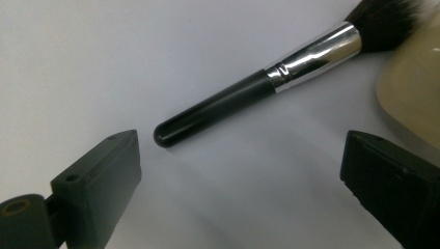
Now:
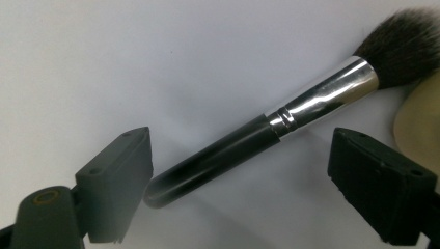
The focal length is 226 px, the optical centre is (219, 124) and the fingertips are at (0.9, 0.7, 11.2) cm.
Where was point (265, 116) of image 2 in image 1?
[264, 70]
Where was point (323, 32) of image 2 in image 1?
[320, 7]
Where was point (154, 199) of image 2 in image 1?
[162, 139]
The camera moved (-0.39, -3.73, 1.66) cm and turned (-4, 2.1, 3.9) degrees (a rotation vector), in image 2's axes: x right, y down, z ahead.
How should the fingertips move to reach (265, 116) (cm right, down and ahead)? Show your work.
In image 1: (264, 70)
Lens distortion: small
With the camera's turn undone = (264, 70) rotated by (4, -2.1, -3.9) degrees = (252, 51)
Disparity in y = 51 − 116 = -65 px
Pixels from centre = 51 − 124 = -73 px
Depth = (focal length × move down − pixels from centre × move ahead) ÷ disparity = (226 × (-3.73) − (-73) × 1.66) ÷ (-65) = (-842.98 − (-121.18)) ÷ (-65) = -721.8 ÷ (-65) = 11.1 cm
Right of the camera = (x − centre x) × depth ÷ focal length = (265 − 219) × 11.1 ÷ 226 = 2.3 cm
Down from the camera = (y − centre y) × depth ÷ focal length = (116 − 124) × 11.1 ÷ 226 = -0.4 cm
From the fingertips = (right, down, depth) − fingertips = (2.3, -0.4, 11.1) − (0.9, 0.7, 11.2) = (1.4, -1.1, -0.1) cm
Is that point where the fingertips would close? maybe
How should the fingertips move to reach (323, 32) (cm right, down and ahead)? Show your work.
In image 1: (320, 7)
Lens distortion: small
With the camera's turn undone = (320, 7) rotated by (4, -2.1, -3.9) degrees = (305, -18)
Disparity in y = -18 − 32 = -50 px
Pixels from centre = -18 − 124 = -142 px
Depth = (focal length × move down − pixels from centre × move ahead) ÷ disparity = (226 × (-3.73) − (-142) × 1.66) ÷ (-50) = (-842.98 − (-235.72)) ÷ (-50) = -607.26 ÷ (-50) = 12.1 cm
Right of the camera = (x − centre x) × depth ÷ focal length = (323 − 219) × 12.1 ÷ 226 = 5.6 cm
Down from the camera = (y − centre y) × depth ÷ focal length = (32 − 124) × 12.1 ÷ 226 = -4.9 cm
From the fingertips = (right, down, depth) − fingertips = (5.6, -4.9, 12.1) − (0.9, 0.7, 11.2) = (4.7, -5.6, 0.9) cm
Is that point where the fingertips would close? no
